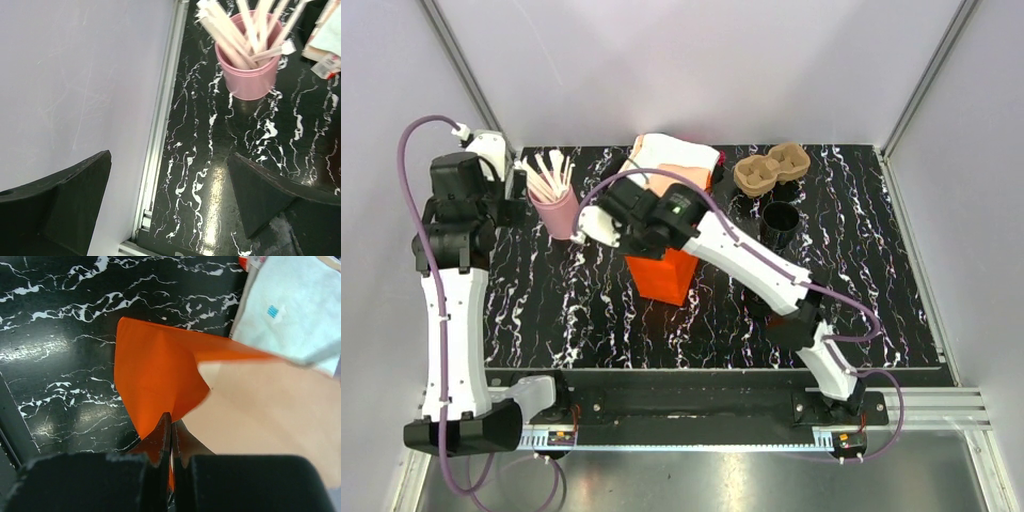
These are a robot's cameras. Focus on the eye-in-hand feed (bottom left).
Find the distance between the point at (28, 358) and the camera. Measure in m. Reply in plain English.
Measured from the camera, the point at (28, 358) is 0.304 m away.
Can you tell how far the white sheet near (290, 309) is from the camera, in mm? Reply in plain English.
The range from the camera to the white sheet near (290, 309) is 398 mm.
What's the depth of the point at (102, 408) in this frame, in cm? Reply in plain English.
From the viewpoint of this photo, the point at (102, 408) is 37.7 cm away.
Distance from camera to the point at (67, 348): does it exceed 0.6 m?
no
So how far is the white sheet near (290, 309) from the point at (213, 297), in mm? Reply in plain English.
The distance from the white sheet near (290, 309) to the point at (213, 297) is 155 mm.
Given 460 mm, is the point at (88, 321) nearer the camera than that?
yes
